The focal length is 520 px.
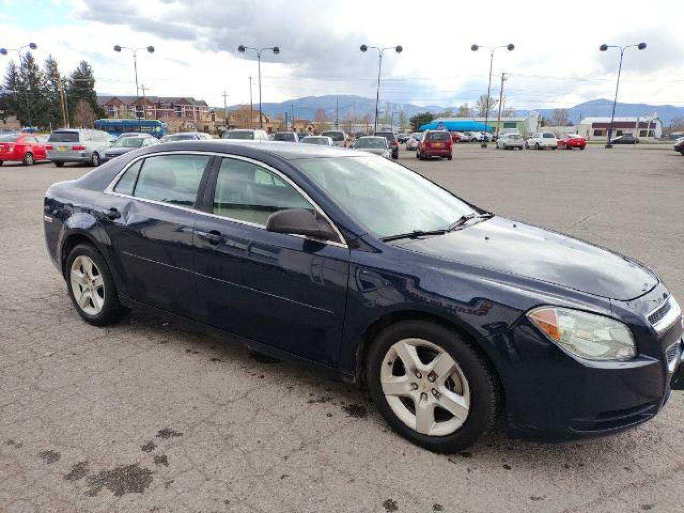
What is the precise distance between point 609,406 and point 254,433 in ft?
5.91

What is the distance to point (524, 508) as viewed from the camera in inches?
90.7

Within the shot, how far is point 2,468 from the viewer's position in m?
2.54

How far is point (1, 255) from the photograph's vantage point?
678cm

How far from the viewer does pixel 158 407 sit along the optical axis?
10.2ft

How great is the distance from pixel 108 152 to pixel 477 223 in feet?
66.8

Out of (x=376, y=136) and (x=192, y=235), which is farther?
(x=376, y=136)

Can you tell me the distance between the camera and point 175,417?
3.01 metres

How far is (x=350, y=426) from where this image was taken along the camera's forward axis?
2.94 meters

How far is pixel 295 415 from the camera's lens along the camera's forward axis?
3.05 meters

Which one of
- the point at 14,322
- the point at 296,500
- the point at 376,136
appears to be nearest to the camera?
the point at 296,500

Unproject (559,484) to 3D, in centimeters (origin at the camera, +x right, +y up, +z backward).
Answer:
(104, -109, -248)

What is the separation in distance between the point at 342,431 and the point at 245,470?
23.7 inches

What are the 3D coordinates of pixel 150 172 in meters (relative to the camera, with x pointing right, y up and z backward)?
(-1.49, 0.66, -4.03)

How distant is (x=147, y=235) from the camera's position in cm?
378

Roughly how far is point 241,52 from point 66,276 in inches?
1275

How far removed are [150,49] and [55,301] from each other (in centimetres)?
3565

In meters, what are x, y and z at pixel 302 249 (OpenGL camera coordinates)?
(-0.23, 0.04, -3.00)

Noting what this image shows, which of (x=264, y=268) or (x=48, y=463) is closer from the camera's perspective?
(x=48, y=463)

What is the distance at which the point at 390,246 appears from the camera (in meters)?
2.84

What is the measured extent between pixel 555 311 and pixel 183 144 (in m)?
2.92

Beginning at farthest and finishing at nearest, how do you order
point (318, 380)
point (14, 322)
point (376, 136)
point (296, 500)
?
point (376, 136), point (14, 322), point (318, 380), point (296, 500)

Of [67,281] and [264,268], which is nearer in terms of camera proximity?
[264,268]
